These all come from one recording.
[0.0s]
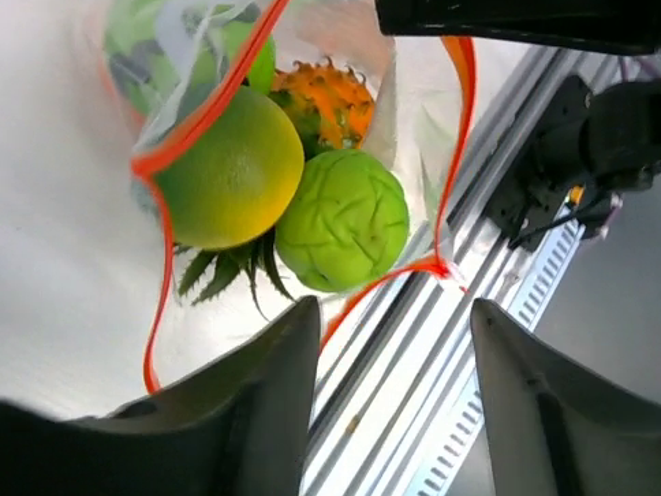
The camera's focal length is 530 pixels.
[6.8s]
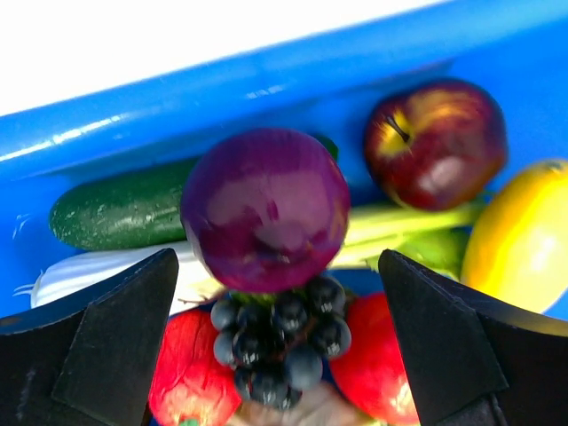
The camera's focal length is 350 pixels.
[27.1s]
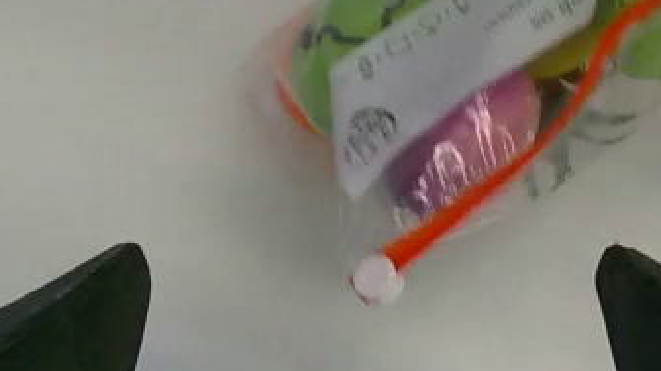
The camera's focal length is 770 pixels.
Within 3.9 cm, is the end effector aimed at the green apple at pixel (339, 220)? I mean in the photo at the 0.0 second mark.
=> No
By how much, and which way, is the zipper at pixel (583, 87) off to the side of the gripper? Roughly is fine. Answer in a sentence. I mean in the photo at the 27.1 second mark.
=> To line the gripper up with the zipper at pixel (583, 87), it needs to move 9 cm to the right.
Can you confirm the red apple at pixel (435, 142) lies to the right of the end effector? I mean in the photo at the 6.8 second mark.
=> Yes
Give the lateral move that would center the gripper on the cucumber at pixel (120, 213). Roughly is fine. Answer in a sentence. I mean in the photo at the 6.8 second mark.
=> For the fingers to line up with the cucumber at pixel (120, 213), the hand should shift 9 cm to the left.
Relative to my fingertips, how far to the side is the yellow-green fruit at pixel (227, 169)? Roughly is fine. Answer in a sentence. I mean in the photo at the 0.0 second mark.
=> The lateral offset of the yellow-green fruit at pixel (227, 169) from the gripper fingertips is 7 cm to the left.
